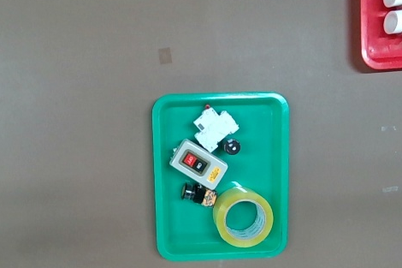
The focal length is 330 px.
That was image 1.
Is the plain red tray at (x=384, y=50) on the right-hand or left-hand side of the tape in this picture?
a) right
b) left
a) right
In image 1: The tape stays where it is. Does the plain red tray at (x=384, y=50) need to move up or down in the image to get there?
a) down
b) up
a) down
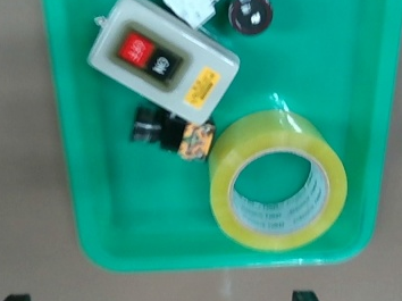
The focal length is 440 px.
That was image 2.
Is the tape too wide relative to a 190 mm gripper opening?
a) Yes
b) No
b) No
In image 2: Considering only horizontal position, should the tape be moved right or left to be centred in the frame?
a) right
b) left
b) left
